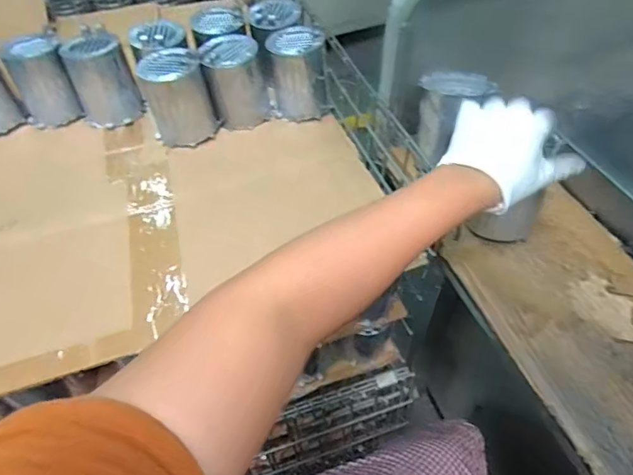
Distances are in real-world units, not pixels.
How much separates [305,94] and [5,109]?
47.1cm

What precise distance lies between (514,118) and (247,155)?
1.303 ft

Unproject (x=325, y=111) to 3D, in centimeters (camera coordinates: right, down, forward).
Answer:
(1.5, -20.4, 75.9)

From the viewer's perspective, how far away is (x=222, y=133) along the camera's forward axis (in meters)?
0.75

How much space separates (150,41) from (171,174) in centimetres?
20.0

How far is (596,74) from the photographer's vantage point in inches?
28.79

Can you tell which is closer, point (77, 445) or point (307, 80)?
point (77, 445)

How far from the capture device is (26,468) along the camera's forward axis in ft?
0.53

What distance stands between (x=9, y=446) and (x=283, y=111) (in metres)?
0.66

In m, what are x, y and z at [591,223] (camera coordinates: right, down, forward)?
(0.343, -0.018, 0.581)

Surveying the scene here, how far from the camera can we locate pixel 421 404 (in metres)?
1.21

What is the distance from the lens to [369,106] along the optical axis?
0.65m

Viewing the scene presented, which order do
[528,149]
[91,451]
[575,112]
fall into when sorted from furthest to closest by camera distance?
1. [575,112]
2. [528,149]
3. [91,451]

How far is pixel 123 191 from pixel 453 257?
46.1 cm

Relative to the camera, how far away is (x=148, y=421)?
7.61 inches

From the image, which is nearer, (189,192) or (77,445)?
(77,445)

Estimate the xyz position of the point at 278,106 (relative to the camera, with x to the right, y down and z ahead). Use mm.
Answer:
(-63, -215, 773)

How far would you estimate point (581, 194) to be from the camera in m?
0.60

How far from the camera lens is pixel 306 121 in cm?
74.4

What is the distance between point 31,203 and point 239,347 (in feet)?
1.68

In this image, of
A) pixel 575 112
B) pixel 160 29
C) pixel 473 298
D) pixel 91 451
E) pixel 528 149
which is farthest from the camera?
pixel 160 29

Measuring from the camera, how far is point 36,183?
63.9 cm

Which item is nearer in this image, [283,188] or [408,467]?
[408,467]
